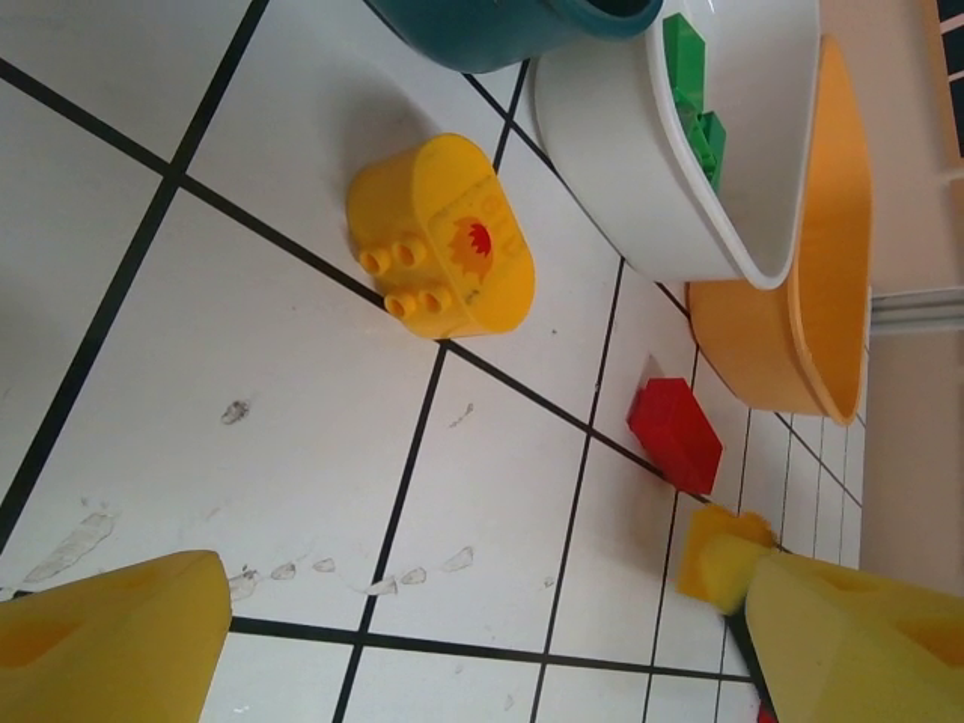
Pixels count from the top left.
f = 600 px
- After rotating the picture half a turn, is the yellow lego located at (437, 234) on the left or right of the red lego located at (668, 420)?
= right
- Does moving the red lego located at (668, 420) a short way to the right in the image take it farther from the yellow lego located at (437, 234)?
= yes
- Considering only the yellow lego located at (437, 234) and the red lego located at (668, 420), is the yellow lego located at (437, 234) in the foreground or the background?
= the foreground
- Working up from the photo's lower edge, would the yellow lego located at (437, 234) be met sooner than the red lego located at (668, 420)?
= no
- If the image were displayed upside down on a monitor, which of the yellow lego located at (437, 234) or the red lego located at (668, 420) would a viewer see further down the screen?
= the yellow lego
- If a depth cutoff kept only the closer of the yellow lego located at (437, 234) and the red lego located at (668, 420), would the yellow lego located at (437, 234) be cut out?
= no
